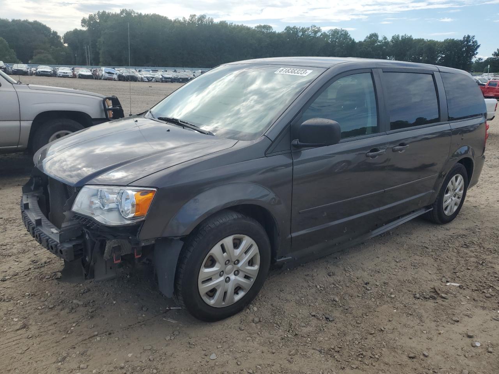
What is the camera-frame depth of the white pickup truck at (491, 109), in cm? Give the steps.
Edges: (489, 98), (492, 120)
Physical size across the view ≈ 39.0 cm
Size in the image = √((492 − 489)² + (120 − 98)²) = 22 px
Focal length ≈ 420 px
Depth = focal length × physical size ÷ size in the image = 420 × 39.0 ÷ 22 = 744.5 cm
